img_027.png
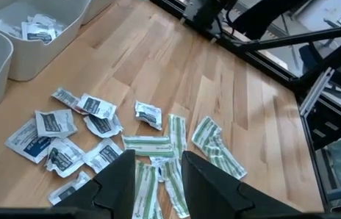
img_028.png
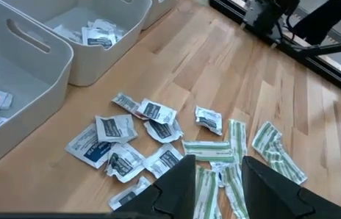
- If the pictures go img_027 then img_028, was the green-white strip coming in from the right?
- no
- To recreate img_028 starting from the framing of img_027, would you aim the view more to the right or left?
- left
